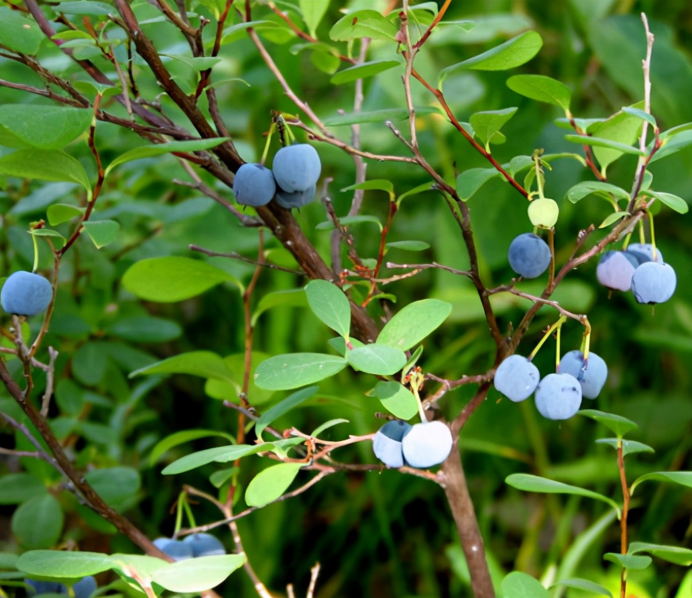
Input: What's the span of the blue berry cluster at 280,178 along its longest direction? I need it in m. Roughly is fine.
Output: 0.02
